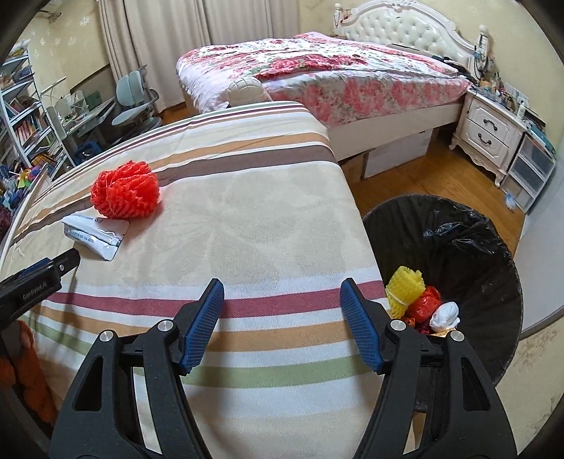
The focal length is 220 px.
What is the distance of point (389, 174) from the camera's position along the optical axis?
1113 millimetres

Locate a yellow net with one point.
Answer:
[404, 286]

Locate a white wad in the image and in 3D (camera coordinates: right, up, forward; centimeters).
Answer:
[446,314], at (23.2, -12.3, 22.6)

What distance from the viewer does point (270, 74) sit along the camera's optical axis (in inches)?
19.27

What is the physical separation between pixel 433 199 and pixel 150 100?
2592mm

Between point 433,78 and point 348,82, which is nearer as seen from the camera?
point 348,82

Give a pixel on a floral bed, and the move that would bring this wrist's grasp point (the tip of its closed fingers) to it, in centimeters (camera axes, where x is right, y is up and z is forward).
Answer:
[328, 71], offset (14.2, 52.9, 41.5)

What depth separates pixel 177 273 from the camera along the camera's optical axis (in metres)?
0.133

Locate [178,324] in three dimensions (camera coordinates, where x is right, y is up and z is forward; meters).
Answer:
(-0.044, -0.040, 0.077)

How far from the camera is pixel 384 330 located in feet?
0.243

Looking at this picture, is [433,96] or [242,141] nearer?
[242,141]

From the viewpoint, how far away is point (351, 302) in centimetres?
10.0

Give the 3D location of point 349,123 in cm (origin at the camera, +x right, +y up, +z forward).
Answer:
(24.1, 38.1, 70.1)

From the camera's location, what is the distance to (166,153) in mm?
242

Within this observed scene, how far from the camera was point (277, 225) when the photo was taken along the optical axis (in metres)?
0.153

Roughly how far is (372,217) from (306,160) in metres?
0.108

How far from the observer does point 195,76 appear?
0.746 metres

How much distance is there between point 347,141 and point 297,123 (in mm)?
597

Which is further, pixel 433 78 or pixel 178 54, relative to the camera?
pixel 178 54

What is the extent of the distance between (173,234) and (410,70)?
44.35 inches
